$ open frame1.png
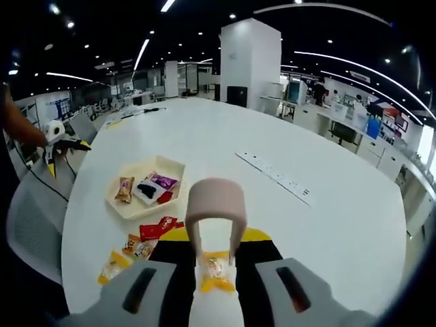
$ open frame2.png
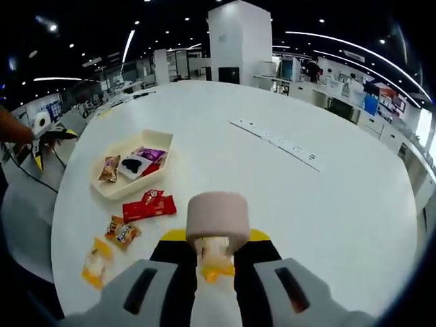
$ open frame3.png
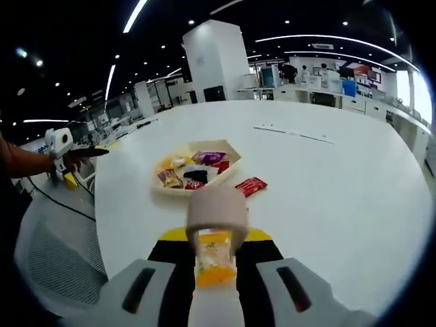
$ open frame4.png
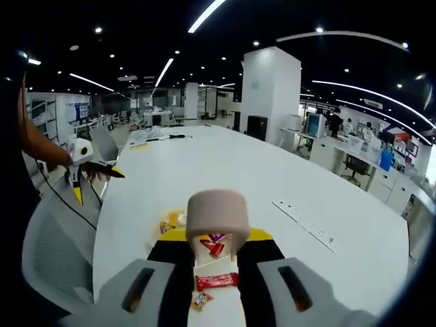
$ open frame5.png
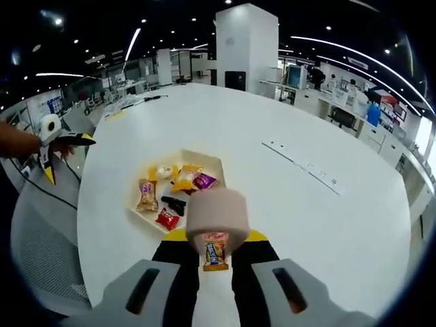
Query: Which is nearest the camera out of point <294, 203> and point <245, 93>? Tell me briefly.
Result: Point <294, 203> is nearer.
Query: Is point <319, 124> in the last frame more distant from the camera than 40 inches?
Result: No
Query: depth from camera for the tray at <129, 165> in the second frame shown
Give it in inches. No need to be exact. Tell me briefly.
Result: Roughly 10 inches.
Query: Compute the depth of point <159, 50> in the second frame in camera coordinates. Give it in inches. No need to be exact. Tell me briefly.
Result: Looks like 178 inches.
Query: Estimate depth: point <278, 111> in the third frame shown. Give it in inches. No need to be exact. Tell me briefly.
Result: Maybe 26 inches.
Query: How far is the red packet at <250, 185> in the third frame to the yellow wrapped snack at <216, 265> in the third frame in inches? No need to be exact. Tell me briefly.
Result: That's roughly 6 inches.
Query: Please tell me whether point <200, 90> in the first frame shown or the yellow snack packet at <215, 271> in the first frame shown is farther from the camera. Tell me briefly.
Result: I'd go with point <200, 90> in the first frame shown.
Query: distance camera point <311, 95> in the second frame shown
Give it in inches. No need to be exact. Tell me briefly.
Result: Looks like 62 inches.
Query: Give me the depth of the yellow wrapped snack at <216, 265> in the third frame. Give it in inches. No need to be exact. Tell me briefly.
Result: About 5 inches.
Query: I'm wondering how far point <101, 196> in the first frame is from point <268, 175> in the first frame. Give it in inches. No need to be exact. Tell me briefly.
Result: About 18 inches apart.
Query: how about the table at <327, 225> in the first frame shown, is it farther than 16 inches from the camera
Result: No
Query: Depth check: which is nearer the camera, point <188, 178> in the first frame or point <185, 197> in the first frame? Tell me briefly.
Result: Point <185, 197> in the first frame is nearer.
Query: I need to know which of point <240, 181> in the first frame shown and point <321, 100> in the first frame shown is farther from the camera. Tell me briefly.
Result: Looks like point <321, 100> in the first frame shown.
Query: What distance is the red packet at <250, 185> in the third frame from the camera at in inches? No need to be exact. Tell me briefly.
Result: Somewhere near 10 inches.
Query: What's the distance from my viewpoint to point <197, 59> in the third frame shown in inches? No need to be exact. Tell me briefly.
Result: Somewhere near 106 inches.
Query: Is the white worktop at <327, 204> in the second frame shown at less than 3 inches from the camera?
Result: No
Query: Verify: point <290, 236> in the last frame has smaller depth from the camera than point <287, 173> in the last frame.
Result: Yes
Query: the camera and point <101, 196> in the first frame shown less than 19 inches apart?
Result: Yes
